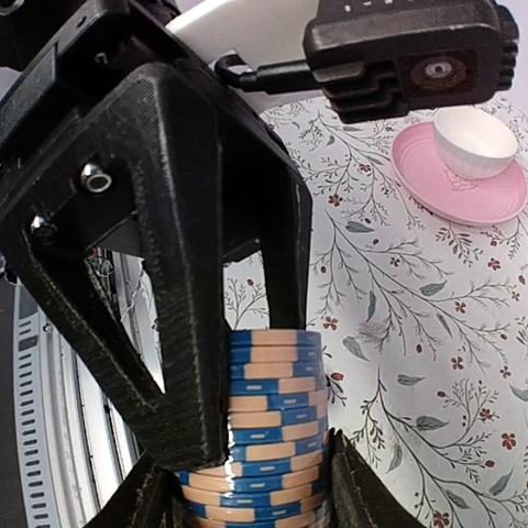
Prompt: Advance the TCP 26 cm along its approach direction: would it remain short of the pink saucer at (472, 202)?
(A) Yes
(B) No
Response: A

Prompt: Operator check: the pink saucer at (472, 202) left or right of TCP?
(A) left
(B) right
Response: B

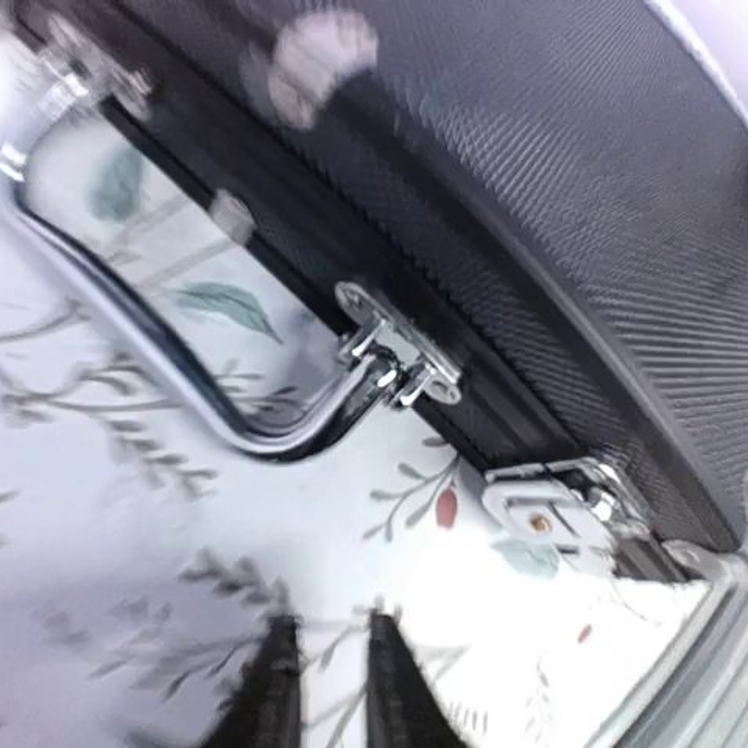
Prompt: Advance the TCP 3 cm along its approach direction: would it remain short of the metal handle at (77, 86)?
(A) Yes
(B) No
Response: A

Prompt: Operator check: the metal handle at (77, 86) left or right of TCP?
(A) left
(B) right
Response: A

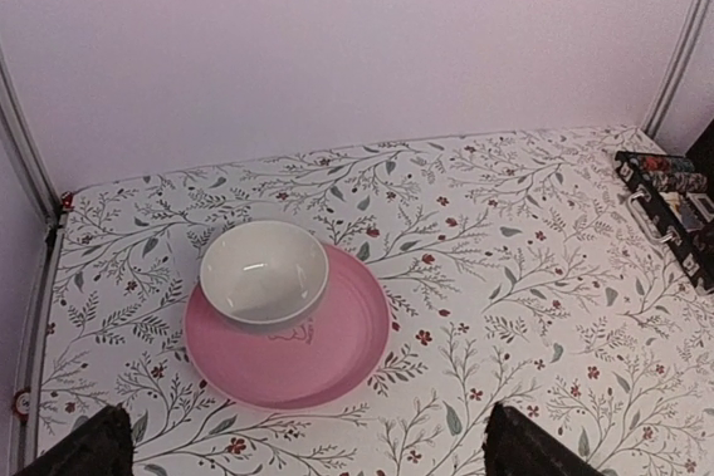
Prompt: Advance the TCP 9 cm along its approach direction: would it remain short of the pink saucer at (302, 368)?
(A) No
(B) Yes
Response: B

